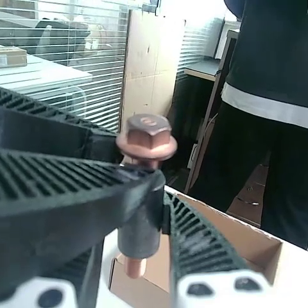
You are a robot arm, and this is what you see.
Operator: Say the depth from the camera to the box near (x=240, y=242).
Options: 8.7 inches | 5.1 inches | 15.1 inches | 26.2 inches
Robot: 15.1 inches
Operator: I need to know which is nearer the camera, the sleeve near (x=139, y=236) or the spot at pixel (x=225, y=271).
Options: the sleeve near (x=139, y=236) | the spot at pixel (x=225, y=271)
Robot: the spot at pixel (x=225, y=271)
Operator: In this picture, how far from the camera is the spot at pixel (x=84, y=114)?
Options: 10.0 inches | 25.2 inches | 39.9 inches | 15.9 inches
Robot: 39.9 inches
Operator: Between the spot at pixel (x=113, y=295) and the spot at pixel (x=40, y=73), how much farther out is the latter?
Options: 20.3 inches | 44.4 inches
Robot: 20.3 inches
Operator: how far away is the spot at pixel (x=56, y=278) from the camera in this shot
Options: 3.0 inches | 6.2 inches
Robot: 3.0 inches
